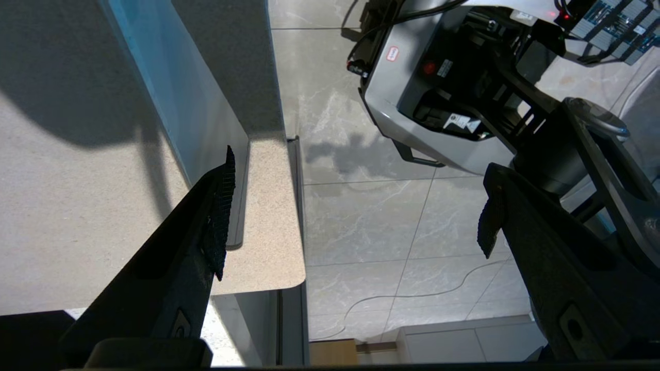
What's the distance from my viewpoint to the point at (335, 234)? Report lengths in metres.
1.62
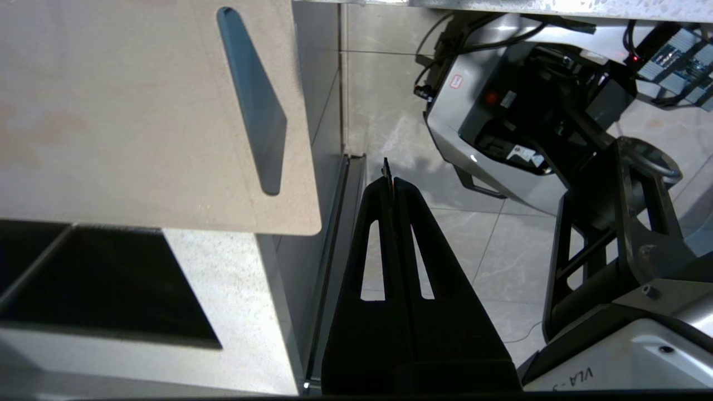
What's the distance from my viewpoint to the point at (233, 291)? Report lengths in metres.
0.42
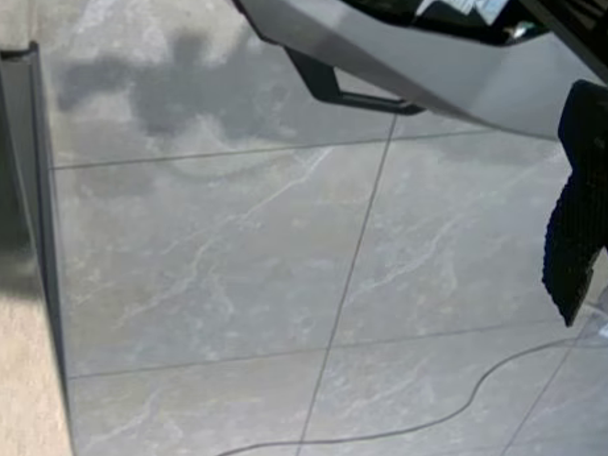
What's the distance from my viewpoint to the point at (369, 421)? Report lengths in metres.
2.14
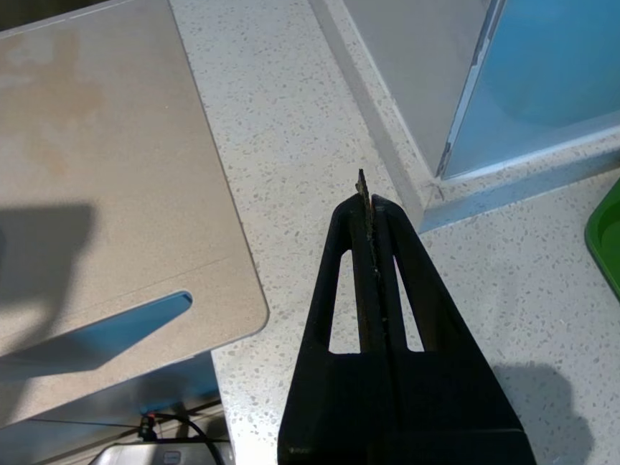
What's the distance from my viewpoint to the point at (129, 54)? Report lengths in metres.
0.45
